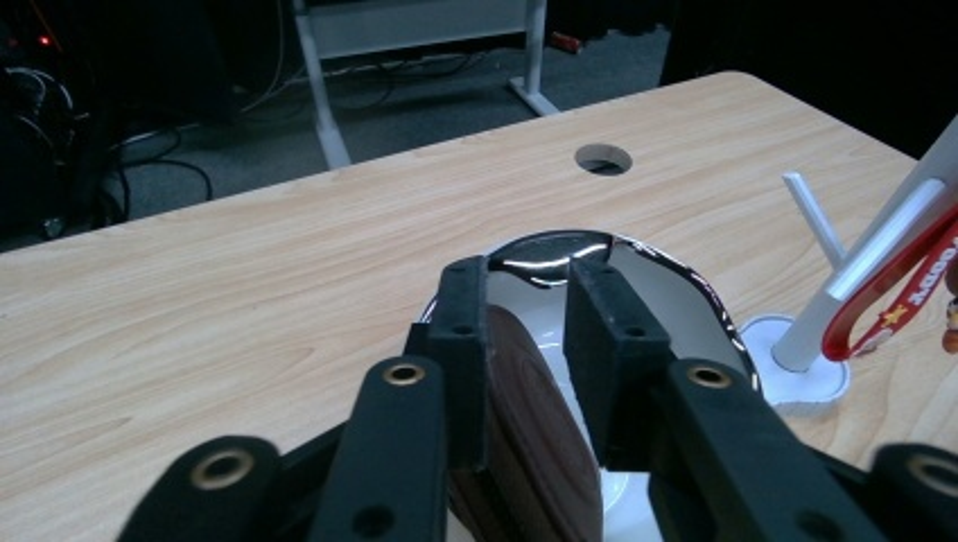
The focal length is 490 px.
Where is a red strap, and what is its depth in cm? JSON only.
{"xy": [932, 247], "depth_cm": 17.4}
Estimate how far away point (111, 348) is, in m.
0.291
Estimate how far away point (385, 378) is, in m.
0.069
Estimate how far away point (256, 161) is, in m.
1.627
